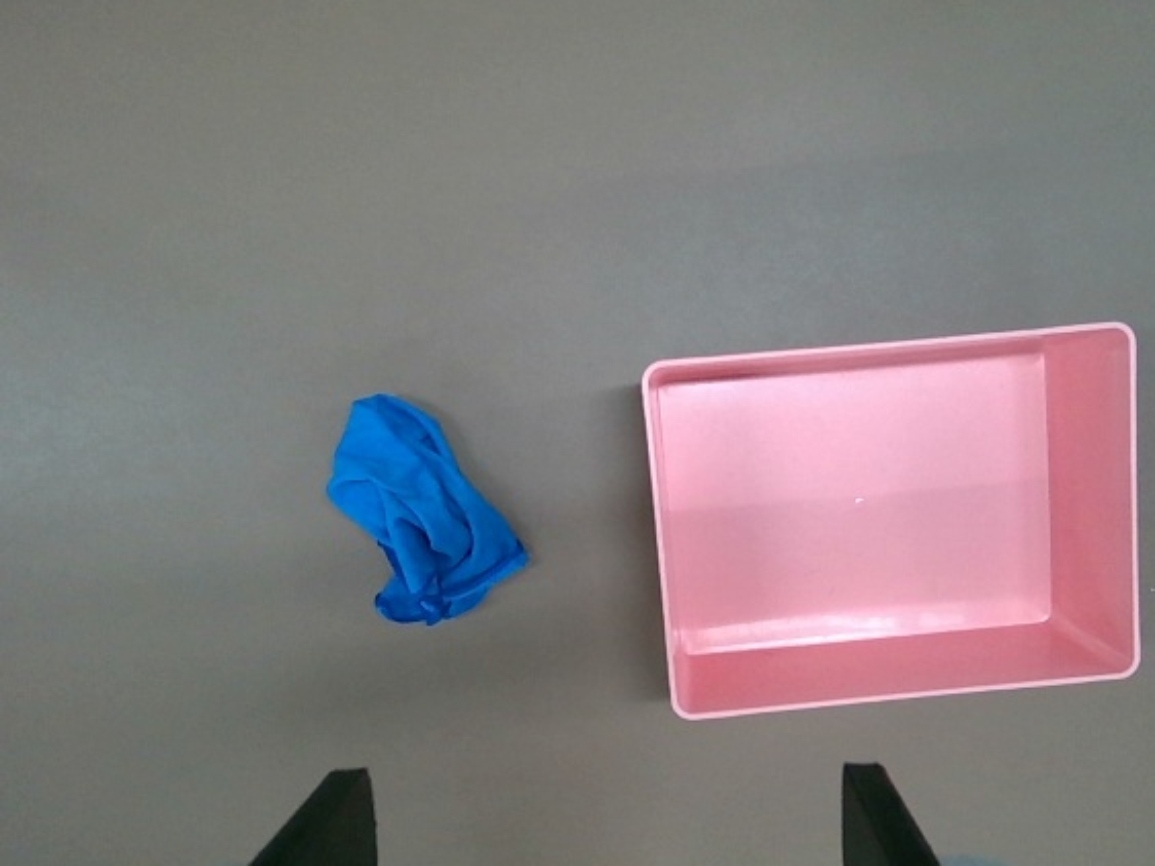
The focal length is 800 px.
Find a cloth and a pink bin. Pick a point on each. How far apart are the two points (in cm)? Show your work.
Cloth: pixel (399, 487), depth ~ 58.5 cm
Pink bin: pixel (895, 520), depth ~ 62.1 cm
Offset across the image ~ 37.7 cm
Depth offset = 62.1 - 58.5 = 3.6 cm
Distance = sqrt(offset across the image**2 + depth offset**2) = sqrt(37.7**2 + 3.6**2) = 37.9 cm
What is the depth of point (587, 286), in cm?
59.9
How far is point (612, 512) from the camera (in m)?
0.622
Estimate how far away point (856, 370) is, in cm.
60.6
